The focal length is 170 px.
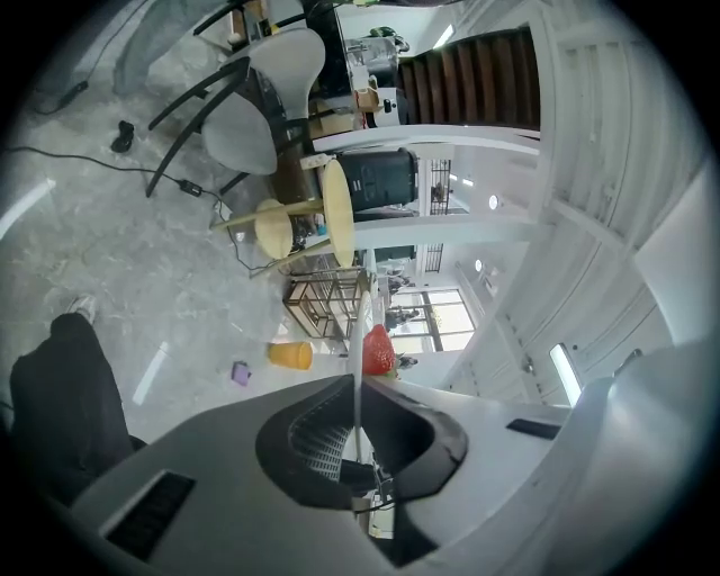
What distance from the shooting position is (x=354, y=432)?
0.094 metres

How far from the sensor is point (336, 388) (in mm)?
83

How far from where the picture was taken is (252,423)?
0.151 feet

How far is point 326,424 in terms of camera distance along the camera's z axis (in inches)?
2.79

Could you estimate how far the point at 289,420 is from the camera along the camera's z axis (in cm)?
5.3

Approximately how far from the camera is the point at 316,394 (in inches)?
2.88

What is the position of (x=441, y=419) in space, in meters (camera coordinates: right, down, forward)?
(0.032, 0.052, 0.053)

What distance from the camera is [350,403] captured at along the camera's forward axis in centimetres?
9.0

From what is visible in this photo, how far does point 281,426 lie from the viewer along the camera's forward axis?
4.8 centimetres

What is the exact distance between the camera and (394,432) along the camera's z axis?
68 mm
